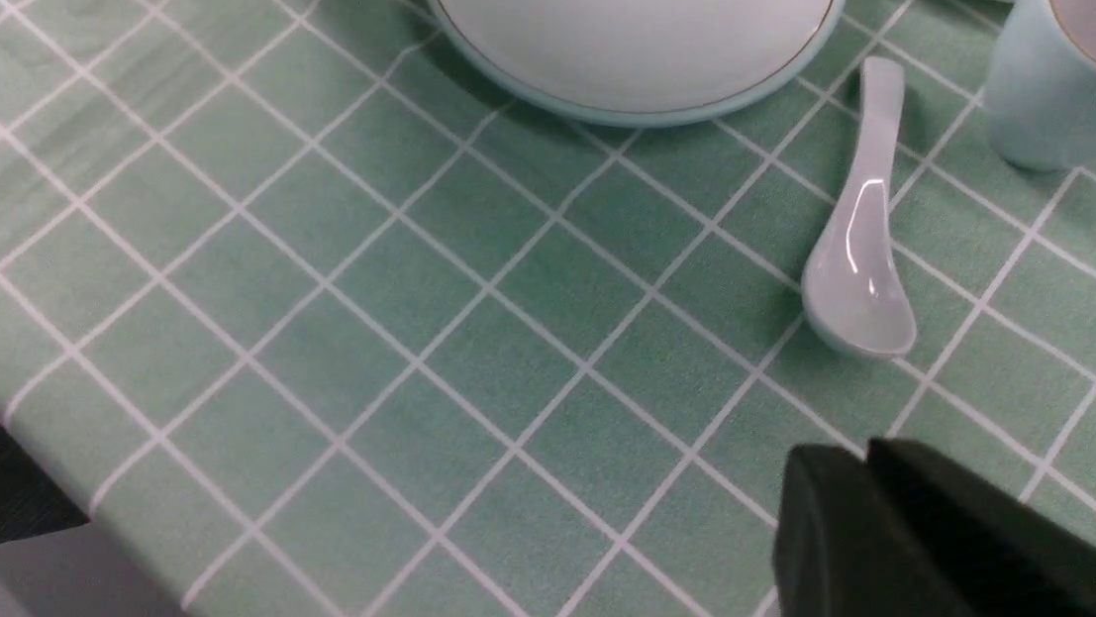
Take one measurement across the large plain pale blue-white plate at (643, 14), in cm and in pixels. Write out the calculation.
Real size ≈ 16.5 cm
Edges: (436, 15), (840, 15)
Apparent size = 840 − 436 = 404 px
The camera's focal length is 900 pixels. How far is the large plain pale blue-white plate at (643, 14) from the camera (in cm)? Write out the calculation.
Depth = focal length × real size ÷ apparent size = 900 × 16.5 ÷ 404 = 36.8 cm
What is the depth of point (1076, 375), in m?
0.331
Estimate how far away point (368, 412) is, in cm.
32.1
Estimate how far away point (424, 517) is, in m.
0.306
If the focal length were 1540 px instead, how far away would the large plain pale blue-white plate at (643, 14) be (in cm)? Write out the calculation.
Depth = focal length × real size ÷ apparent size = 1540 × 16.5 ÷ 404 = 62.9 cm
